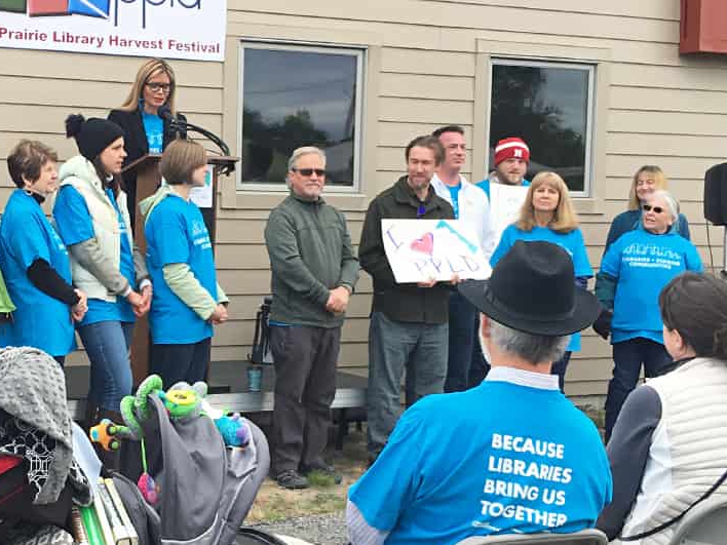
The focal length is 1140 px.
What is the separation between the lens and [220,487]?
3708mm

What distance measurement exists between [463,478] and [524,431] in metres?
0.19

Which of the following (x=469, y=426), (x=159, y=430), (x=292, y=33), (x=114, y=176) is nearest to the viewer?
(x=469, y=426)

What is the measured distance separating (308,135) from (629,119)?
8.74 ft

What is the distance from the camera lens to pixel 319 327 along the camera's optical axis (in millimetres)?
6741

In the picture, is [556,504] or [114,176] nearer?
[556,504]

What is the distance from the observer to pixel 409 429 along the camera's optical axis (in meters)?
2.84

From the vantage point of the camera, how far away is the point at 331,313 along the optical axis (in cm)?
675

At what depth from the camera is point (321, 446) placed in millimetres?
6919

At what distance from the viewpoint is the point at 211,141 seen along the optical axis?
24.8ft

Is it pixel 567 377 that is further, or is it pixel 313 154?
pixel 567 377

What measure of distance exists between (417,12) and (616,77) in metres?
1.78

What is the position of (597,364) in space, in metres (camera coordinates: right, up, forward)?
(1.87, -0.74, 9.05)

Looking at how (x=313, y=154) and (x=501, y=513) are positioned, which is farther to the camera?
(x=313, y=154)

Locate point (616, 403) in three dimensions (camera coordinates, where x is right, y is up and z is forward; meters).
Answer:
(1.69, -0.88, 7.54)

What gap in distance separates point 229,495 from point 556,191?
4130mm

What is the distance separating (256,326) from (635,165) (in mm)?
3406

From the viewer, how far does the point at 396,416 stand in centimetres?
707

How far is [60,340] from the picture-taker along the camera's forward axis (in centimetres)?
593

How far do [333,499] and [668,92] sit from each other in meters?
4.64

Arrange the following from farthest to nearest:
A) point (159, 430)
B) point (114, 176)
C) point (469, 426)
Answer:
point (114, 176) → point (159, 430) → point (469, 426)

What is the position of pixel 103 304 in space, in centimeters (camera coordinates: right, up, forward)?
(-139, -17, 616)

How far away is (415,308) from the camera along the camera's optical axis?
6979 mm
